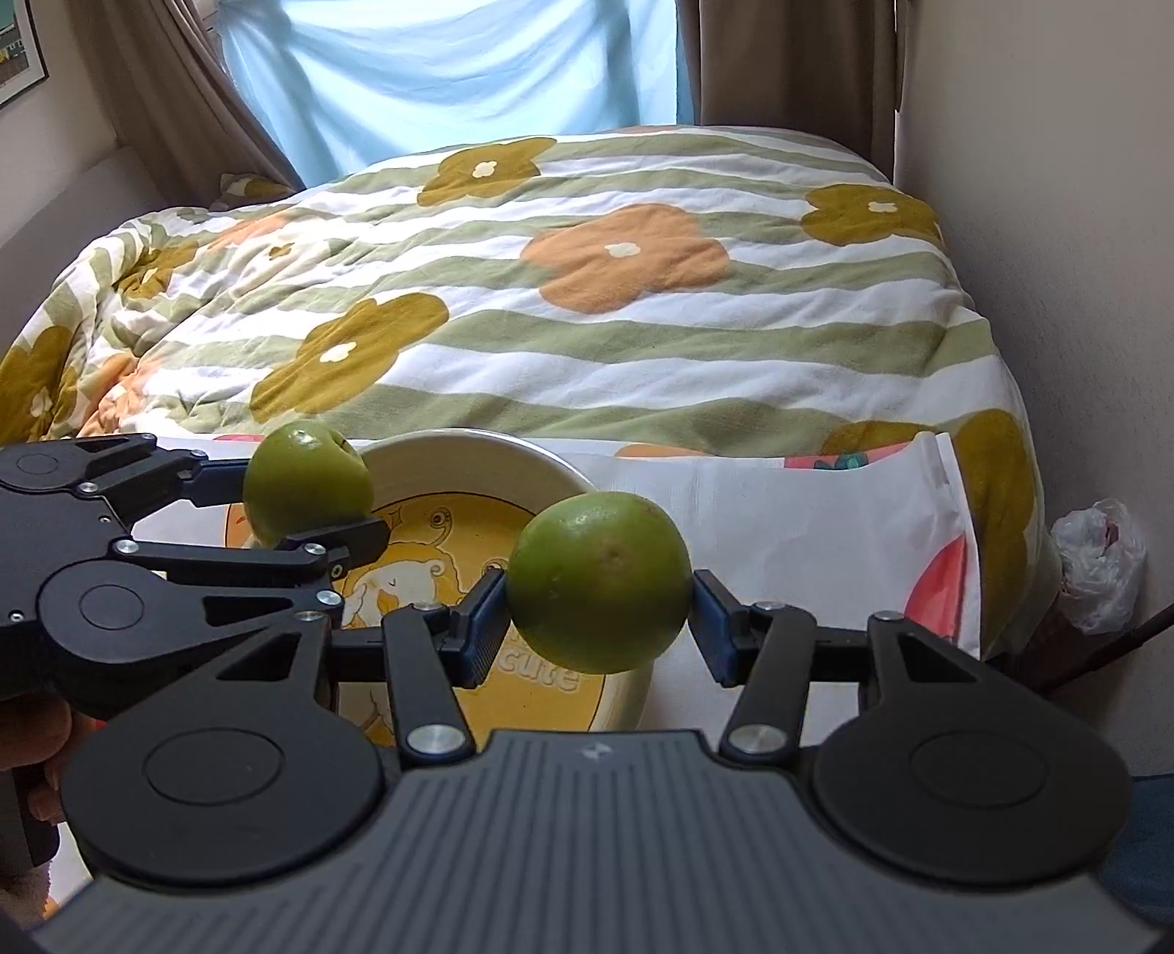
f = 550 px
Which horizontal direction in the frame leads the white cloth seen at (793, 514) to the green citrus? Left.
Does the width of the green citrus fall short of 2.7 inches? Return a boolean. True
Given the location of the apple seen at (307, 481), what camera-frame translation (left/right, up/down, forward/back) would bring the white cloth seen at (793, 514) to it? Left by 7.7 inches, up by 0.7 inches, back by 2.3 inches.
